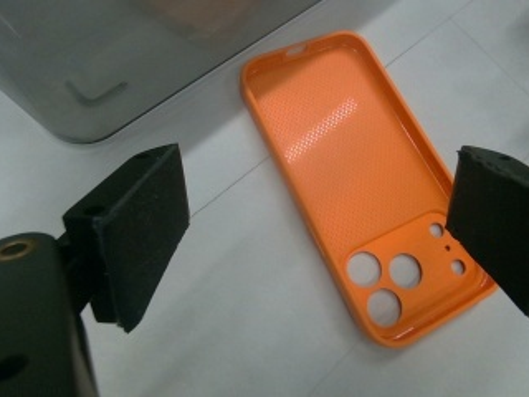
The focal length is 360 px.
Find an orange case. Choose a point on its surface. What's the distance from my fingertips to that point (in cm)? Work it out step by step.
Where the fingertips would meet: pixel (310, 182), depth ≈ 10.8 cm
Orange case: pixel (362, 169), depth ≈ 18.4 cm
Forward = object depth - fingertip depth = 18.4 - 10.8 = 7.6 cm
Right of the fingertips ≈ 3.0 cm
Down from the fingertips ≈ -1.0 cm
Straight-line distance = √(forward² + right² + down²) = √(7.6² + 3.0² + (-1.0)²) = 8.2 cm
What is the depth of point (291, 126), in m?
0.18
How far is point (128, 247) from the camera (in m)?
0.07
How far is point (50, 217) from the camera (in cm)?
15.7
